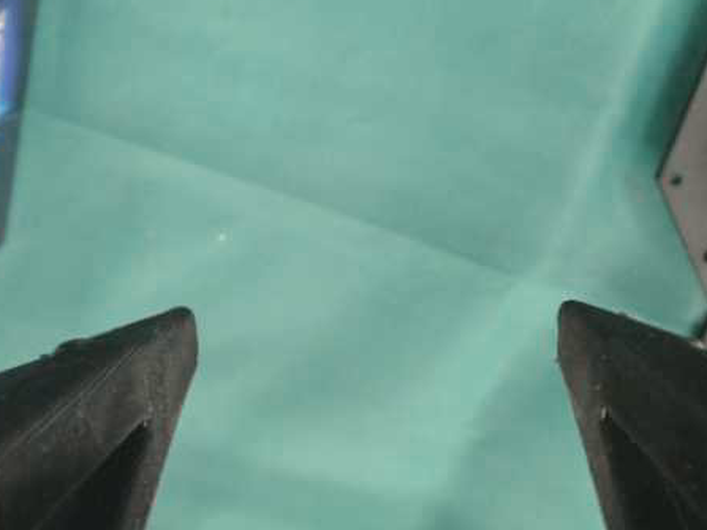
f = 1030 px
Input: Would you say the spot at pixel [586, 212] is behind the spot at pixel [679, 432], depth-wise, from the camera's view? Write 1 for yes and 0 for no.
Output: 1
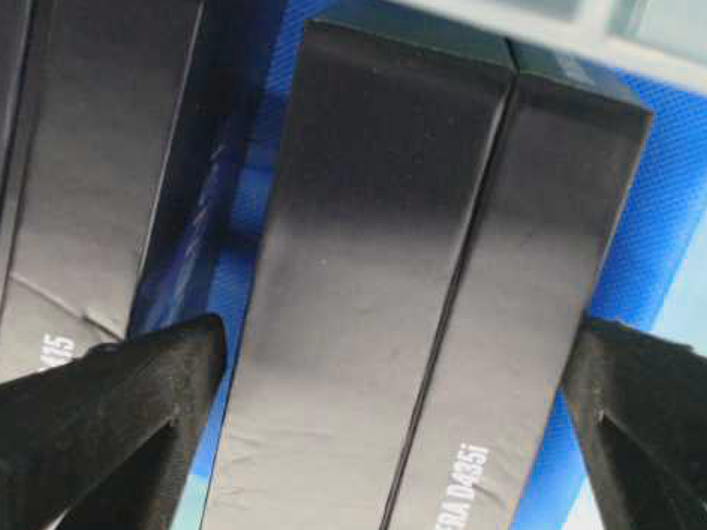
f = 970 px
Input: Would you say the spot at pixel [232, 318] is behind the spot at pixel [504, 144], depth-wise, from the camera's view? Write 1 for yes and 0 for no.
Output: 1
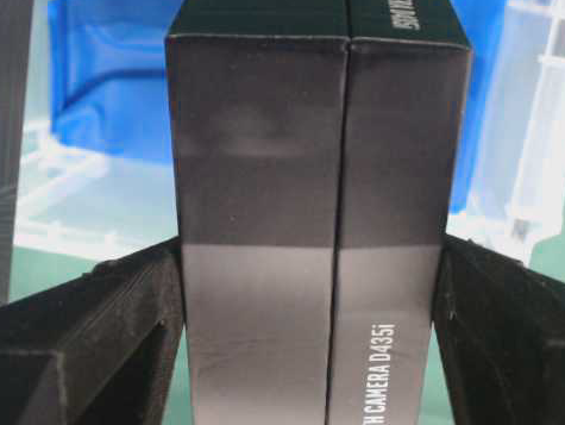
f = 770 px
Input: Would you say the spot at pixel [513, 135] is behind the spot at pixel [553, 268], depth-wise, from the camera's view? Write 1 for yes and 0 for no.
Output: 0
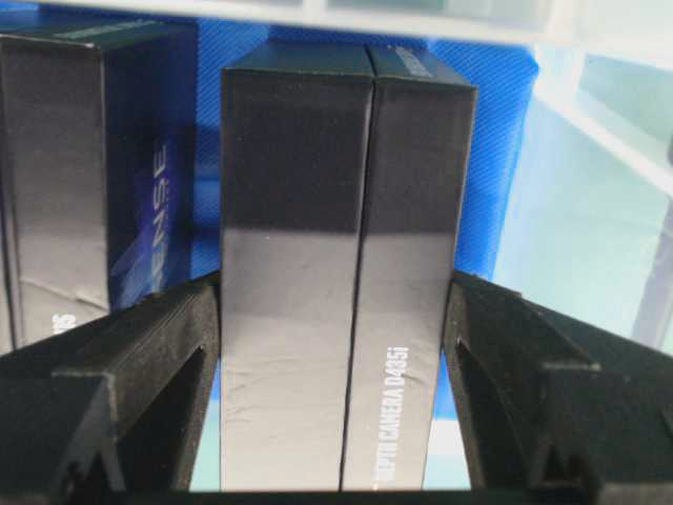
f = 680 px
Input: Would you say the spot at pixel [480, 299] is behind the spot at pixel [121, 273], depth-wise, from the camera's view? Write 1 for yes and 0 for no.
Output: 0
